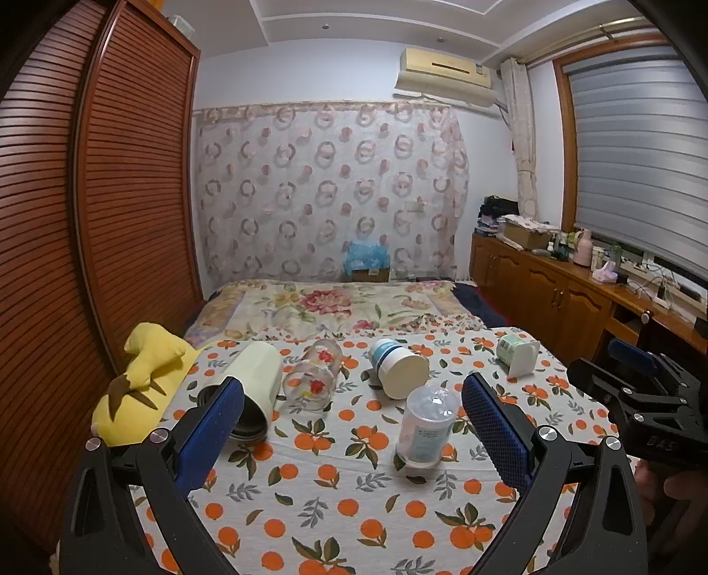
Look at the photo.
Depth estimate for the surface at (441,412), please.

0.24 m

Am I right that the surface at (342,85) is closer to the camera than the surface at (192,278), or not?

no

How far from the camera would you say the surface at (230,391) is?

0.10 m

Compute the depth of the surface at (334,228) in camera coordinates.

2.19 m

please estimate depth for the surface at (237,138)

1.80 m

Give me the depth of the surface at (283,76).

1.67 m

